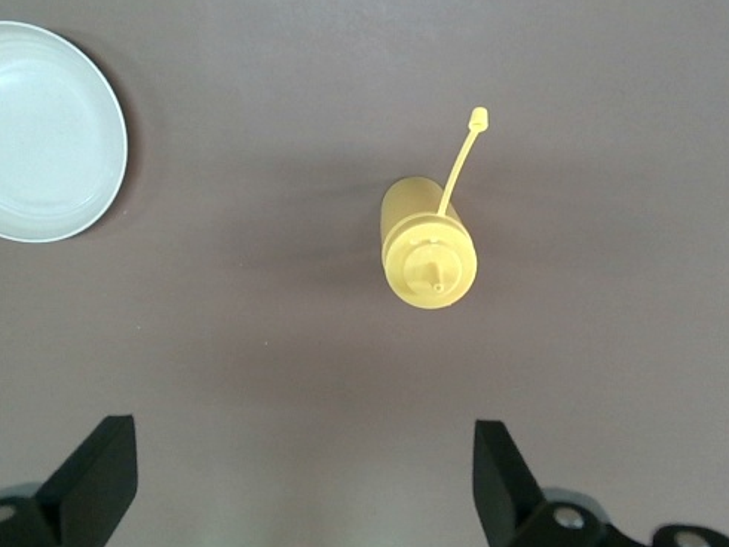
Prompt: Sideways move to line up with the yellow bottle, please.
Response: right: 6.5 centimetres

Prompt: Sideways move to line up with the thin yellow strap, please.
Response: right: 8.8 centimetres

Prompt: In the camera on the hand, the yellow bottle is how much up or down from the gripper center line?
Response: up: 1.3 centimetres

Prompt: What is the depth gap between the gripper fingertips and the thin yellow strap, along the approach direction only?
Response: 18.1 centimetres

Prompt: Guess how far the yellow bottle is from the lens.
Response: 37.5 centimetres

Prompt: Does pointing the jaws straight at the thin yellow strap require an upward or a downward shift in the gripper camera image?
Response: up

